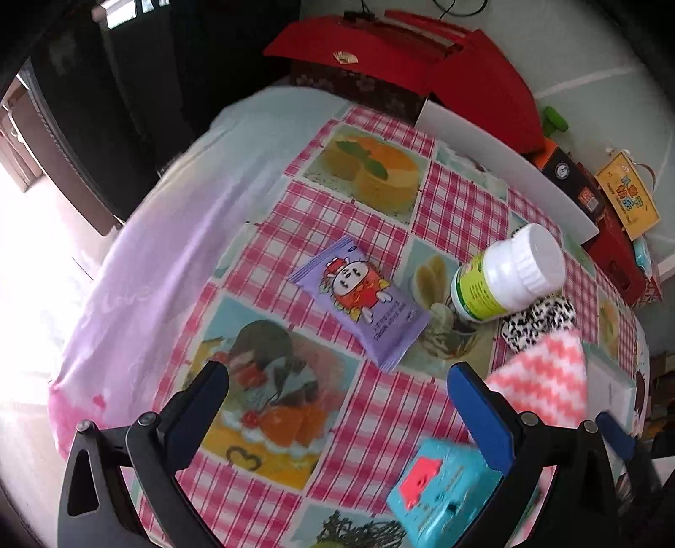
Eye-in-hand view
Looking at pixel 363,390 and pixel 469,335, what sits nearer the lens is pixel 363,390.
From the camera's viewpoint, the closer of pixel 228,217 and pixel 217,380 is pixel 217,380.
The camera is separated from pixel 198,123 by 46 cm.
